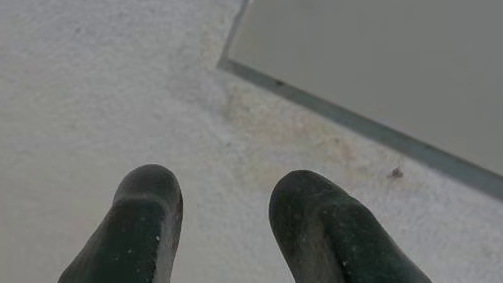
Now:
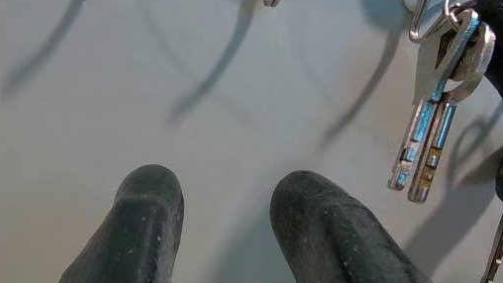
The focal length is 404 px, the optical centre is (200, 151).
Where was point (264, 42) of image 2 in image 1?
out of view
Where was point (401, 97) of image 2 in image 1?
out of view
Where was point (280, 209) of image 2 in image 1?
on the gripper
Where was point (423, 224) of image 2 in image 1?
out of view
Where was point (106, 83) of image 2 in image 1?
out of view
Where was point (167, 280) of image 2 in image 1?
on the gripper
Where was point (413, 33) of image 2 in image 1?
out of view
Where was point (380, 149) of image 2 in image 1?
out of view
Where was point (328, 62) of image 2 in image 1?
out of view
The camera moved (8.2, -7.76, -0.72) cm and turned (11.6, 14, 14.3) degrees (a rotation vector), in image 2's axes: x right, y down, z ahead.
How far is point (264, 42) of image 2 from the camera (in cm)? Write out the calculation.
In image 1: out of view, so can't triangulate
Estimated depth ≈ 15.9 cm
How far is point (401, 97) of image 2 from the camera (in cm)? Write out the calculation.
In image 1: out of view, so can't triangulate
Estimated depth ≈ 16.9 cm
